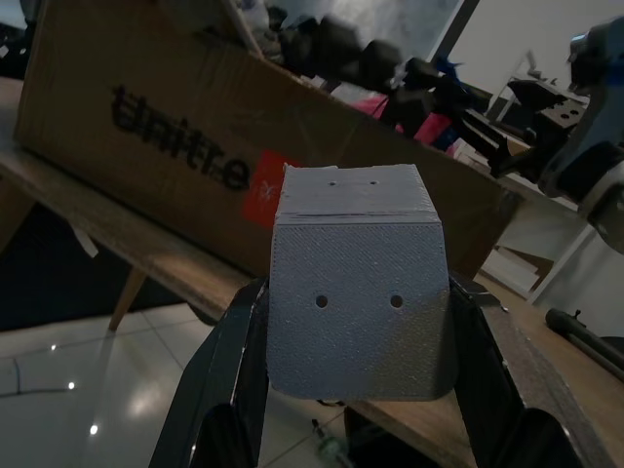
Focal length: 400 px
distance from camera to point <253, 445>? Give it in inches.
2.8 in.

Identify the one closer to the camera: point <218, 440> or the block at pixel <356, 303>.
Point <218, 440>.

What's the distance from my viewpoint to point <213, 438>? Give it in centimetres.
6.4 cm.

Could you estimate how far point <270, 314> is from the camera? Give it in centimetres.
9.5 cm.

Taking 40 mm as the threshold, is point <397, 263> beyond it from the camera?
Yes.

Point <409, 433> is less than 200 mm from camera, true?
No.

